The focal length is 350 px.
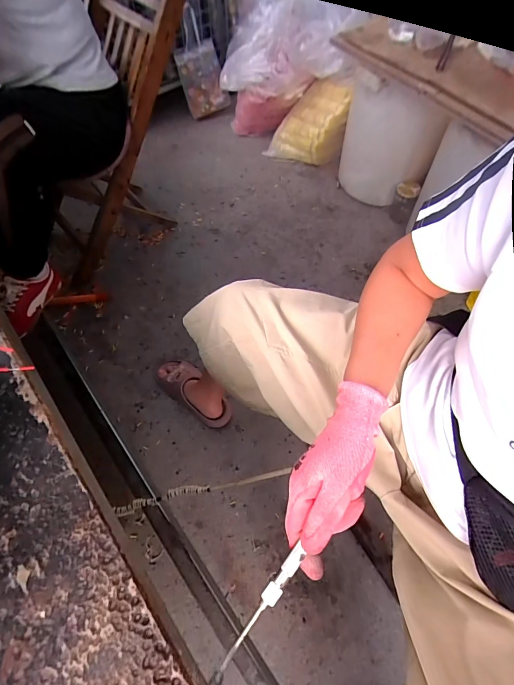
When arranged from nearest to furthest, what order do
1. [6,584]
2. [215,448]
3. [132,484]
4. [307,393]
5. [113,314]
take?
[6,584], [307,393], [132,484], [215,448], [113,314]

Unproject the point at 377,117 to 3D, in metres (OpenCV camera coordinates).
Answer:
(0.365, -0.683, 1.059)

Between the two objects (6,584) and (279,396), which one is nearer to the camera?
(6,584)

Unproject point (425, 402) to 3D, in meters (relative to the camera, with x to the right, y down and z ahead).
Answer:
(0.198, 0.070, 0.411)

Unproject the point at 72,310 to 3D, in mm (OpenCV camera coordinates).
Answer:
(-580, -102, 1099)

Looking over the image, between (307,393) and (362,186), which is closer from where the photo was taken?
(307,393)

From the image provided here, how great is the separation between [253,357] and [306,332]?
9.6cm

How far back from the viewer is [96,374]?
0.989 meters

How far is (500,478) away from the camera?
317 millimetres

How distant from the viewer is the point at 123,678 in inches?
11.10

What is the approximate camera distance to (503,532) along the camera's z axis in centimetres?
31.9

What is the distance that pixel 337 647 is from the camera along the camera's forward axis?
2.358 feet

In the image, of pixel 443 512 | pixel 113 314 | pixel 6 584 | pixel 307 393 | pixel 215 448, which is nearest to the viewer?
pixel 6 584

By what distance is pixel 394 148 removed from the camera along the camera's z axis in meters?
1.136

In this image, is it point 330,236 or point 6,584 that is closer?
point 6,584

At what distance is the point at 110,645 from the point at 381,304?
1.310ft

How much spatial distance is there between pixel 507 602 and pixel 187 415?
29.35 inches

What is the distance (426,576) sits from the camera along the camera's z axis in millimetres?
395

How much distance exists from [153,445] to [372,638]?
64.1 cm

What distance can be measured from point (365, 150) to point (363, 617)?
4.284 feet

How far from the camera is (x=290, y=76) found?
1.164 meters

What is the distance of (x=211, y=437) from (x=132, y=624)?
24.42 inches

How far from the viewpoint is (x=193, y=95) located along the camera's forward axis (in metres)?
1.354
